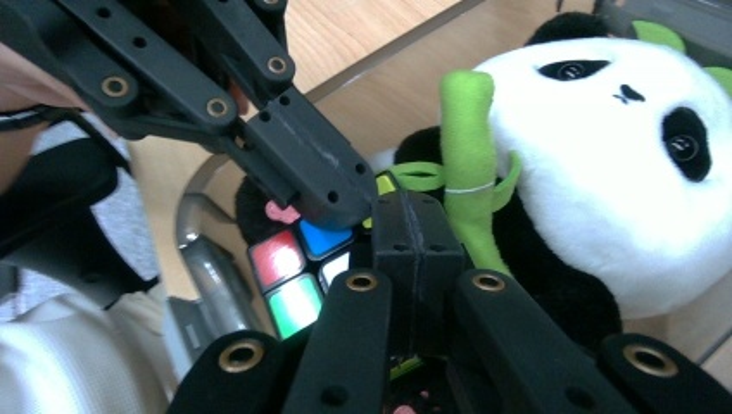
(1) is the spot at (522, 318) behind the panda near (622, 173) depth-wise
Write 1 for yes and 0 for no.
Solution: 0
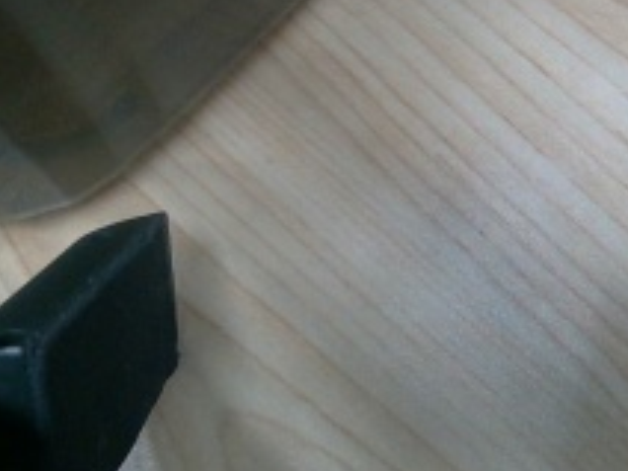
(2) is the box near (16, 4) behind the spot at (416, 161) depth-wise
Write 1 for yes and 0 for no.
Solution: 0
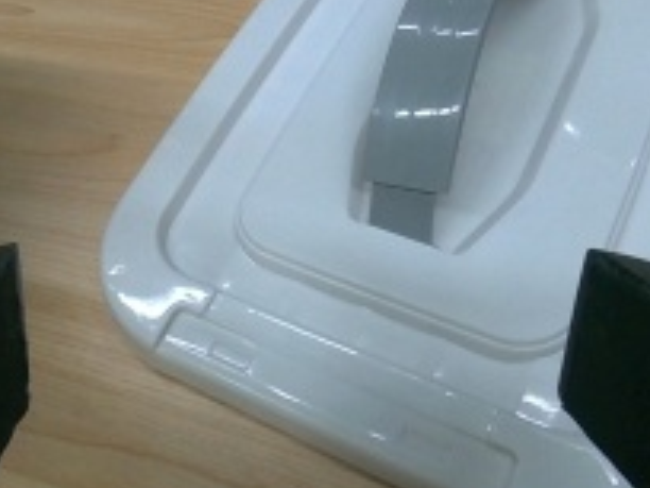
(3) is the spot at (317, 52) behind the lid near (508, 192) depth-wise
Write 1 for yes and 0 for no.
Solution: 1
